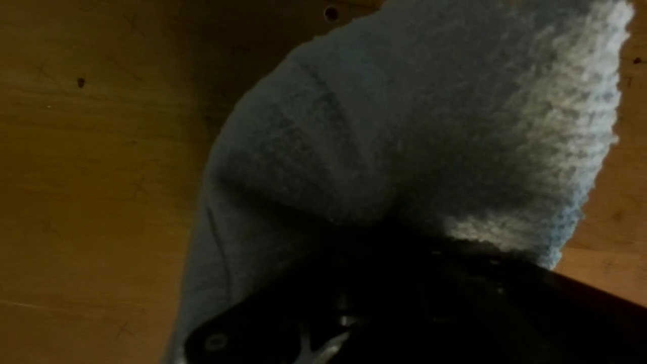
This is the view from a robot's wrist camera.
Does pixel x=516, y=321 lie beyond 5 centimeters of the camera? yes
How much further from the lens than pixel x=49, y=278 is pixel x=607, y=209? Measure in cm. 4.9
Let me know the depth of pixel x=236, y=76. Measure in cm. 24.9
